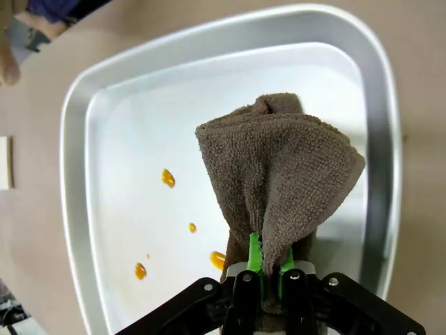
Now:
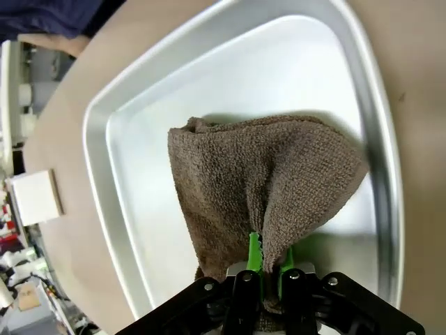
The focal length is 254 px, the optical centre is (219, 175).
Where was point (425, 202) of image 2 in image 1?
[407, 229]
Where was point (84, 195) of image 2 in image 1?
[43, 171]
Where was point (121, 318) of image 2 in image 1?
[59, 309]
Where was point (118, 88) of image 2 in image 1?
[119, 64]
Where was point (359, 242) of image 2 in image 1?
[344, 258]
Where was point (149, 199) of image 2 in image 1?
[123, 188]
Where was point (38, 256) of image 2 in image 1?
out of view
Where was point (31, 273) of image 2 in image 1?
out of view
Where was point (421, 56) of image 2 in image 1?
[427, 107]
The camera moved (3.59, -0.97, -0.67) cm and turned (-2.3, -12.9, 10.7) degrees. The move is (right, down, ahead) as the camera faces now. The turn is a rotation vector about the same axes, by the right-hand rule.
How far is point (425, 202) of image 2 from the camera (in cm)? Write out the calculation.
In image 1: (407, 229)
Lens distortion: too large to triangulate
Depth ≈ 10.2 cm
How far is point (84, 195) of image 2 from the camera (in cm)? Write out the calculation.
In image 1: (43, 171)
Lens distortion: too large to triangulate
Depth ≈ 36.7 cm
